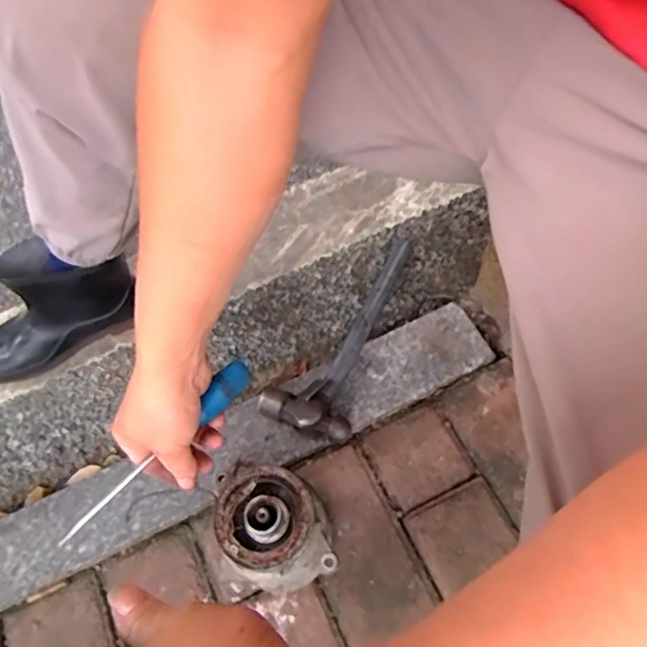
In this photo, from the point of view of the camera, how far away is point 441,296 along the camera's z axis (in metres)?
0.818

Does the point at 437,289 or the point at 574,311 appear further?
the point at 437,289

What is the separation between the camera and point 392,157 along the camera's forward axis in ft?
1.500

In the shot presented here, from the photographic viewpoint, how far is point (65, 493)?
0.699m

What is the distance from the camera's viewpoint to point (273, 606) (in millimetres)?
629

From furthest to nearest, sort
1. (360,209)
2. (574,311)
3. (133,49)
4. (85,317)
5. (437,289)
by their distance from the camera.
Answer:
(360,209) → (437,289) → (85,317) → (133,49) → (574,311)

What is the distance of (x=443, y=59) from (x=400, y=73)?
0.030 m

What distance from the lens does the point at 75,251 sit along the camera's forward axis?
62.1cm

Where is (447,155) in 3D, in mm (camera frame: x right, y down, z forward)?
(94, -128, 424)

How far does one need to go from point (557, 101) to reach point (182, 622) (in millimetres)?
333

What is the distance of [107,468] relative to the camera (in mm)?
713

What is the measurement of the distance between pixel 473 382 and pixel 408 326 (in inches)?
4.51

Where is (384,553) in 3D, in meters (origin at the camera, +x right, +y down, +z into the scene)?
(0.072, 0.269, 0.652)

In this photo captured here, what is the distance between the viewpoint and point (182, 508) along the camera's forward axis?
0.684 metres

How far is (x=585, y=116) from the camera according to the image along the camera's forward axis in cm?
32.9

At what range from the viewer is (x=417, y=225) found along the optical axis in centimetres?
88.2

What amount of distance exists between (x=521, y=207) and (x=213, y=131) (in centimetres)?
18.9

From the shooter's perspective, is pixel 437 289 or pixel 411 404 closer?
pixel 411 404

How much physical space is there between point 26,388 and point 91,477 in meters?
0.172

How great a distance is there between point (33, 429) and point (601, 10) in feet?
2.512

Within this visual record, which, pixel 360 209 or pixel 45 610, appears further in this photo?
pixel 360 209

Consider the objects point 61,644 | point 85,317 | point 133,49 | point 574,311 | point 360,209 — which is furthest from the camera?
point 360,209

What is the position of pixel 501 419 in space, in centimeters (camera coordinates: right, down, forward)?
(22.7, 12.3, 71.2)
